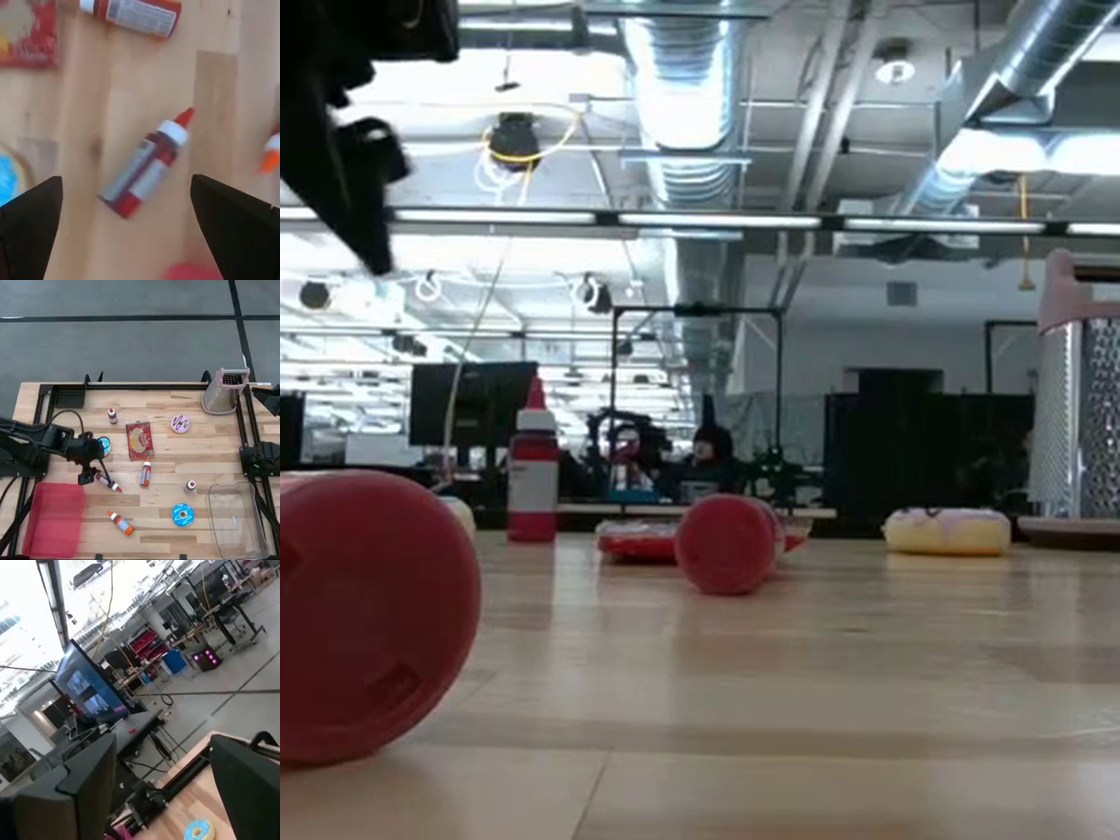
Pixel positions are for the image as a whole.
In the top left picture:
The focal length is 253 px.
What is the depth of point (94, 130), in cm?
25.1
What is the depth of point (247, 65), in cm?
27.2
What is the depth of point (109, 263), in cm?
23.9
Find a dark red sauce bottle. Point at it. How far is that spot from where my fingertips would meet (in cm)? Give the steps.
Where the fingertips would meet: at (130, 186), depth ≈ 11.0 cm
Dark red sauce bottle: at (146, 165), depth ≈ 21.7 cm
Forward = object depth - fingertip depth = 21.7 - 11.0 = 10.7 cm
Right of the fingertips ≈ 2.4 cm
Down from the fingertips ≈ 0.0 cm
Distance = √(forward² + right² + down²) = √(10.7² + 2.4² + 0.0²) = 11.0 cm
